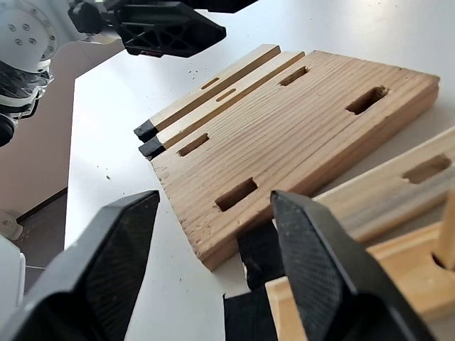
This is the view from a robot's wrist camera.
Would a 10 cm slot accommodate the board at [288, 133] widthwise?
Nope.
